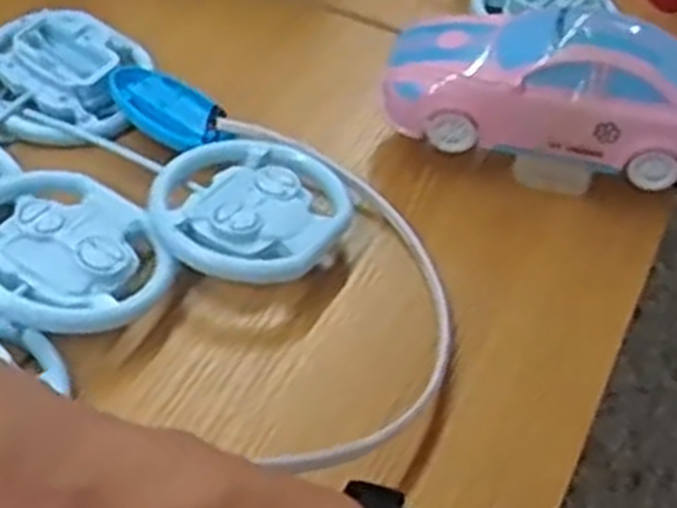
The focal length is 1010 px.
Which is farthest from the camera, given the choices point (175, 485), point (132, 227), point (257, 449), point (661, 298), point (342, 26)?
point (661, 298)

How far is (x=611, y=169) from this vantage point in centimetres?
55.4

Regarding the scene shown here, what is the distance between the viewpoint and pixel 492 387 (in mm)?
481

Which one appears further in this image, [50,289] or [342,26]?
[342,26]

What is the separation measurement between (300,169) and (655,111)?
192mm

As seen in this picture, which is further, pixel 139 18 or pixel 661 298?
pixel 661 298

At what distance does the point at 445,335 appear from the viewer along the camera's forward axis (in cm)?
49.5

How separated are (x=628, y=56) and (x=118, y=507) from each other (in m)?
0.359

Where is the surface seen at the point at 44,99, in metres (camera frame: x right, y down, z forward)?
(-0.170, -0.089, 0.587)

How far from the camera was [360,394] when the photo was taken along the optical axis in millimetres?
482

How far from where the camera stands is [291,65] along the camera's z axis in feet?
2.398

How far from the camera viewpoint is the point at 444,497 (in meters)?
0.445

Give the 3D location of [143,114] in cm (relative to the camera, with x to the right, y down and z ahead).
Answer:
(-11.1, -7.9, 57.4)

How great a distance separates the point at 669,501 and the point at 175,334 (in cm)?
99.4

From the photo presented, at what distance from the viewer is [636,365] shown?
1.417 meters

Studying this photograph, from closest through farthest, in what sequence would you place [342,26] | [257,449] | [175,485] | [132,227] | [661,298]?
[175,485] < [257,449] < [132,227] < [342,26] < [661,298]

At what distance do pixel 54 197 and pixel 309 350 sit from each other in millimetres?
157

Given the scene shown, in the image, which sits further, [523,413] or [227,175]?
[227,175]

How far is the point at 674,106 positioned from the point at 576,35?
0.208ft

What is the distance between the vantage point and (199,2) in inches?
28.44

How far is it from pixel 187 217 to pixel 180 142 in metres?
0.076

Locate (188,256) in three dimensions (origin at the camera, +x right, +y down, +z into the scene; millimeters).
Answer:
(-74, 1, 500)

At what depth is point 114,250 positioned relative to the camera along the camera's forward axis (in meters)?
0.499
